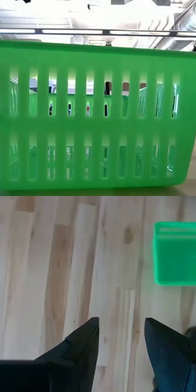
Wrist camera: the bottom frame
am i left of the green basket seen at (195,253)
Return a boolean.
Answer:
True
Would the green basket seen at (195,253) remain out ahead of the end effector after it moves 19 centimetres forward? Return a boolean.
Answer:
True
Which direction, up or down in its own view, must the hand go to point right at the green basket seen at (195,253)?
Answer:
Up, in the camera frame.
